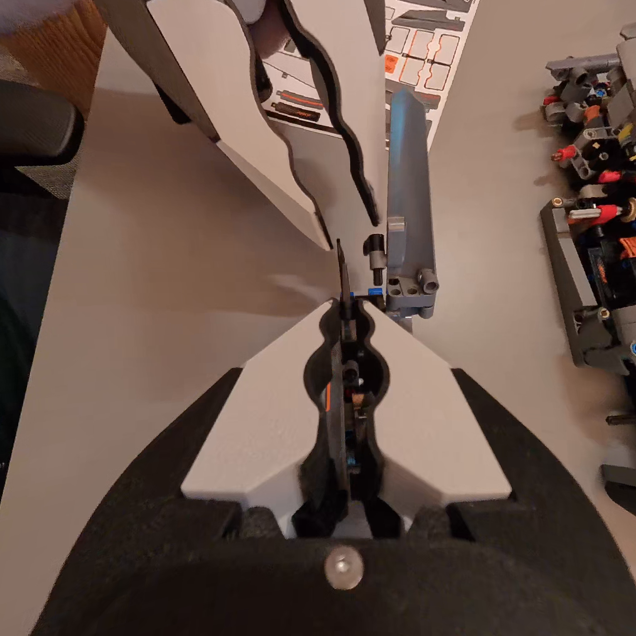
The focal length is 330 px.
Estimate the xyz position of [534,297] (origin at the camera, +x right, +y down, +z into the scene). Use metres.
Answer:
(0.131, -0.012, 0.190)

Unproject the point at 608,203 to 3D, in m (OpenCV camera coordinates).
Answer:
(0.172, -0.067, 0.186)

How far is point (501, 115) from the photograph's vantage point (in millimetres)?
227

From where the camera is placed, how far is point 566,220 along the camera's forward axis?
0.622ft

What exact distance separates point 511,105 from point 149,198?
25.5cm

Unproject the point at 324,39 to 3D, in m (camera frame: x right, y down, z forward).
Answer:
(0.004, -0.100, 0.127)

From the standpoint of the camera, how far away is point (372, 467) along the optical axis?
0.076 metres

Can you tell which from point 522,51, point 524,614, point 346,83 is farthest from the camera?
point 522,51

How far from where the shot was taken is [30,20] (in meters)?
0.223

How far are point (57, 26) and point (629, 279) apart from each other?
687 mm

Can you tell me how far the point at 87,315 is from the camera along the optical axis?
0.219m

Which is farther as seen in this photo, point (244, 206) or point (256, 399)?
point (244, 206)

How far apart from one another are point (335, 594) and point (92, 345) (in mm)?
217

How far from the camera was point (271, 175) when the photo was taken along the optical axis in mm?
142

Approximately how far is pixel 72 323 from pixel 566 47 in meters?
0.385

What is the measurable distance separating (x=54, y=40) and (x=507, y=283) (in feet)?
2.145

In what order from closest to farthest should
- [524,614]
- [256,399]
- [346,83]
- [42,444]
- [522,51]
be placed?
[524,614] < [256,399] < [346,83] < [42,444] < [522,51]

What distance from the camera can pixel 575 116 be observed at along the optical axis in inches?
7.98

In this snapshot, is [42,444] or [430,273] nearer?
[430,273]

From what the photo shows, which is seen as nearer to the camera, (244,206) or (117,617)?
(117,617)

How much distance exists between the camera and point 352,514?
170 mm

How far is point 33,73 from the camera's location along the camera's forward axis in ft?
1.804
